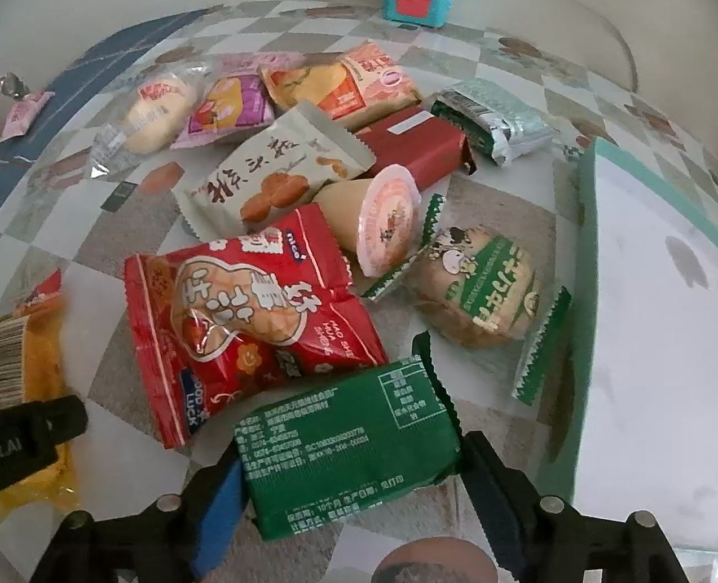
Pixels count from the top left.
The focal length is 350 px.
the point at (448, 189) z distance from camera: 18.3 centimeters
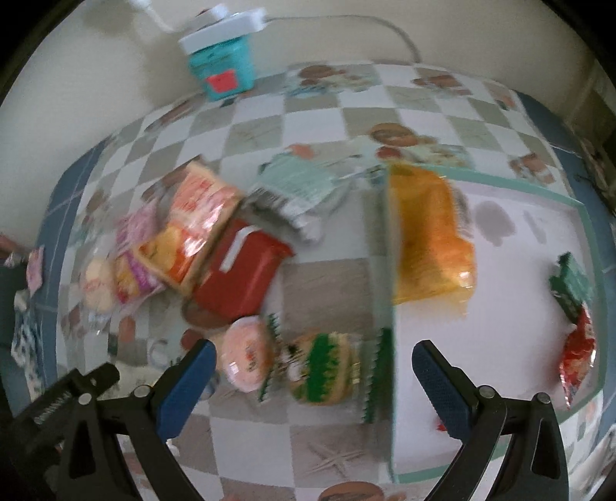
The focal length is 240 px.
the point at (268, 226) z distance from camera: 19.2 centimeters
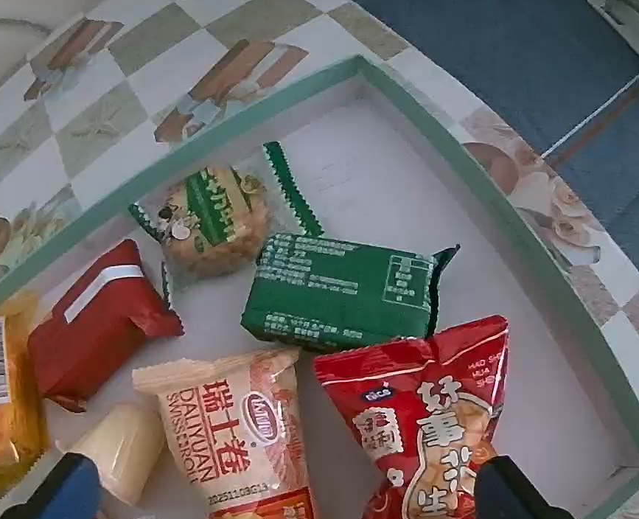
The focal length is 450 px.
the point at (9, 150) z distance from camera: 29.4 centimeters
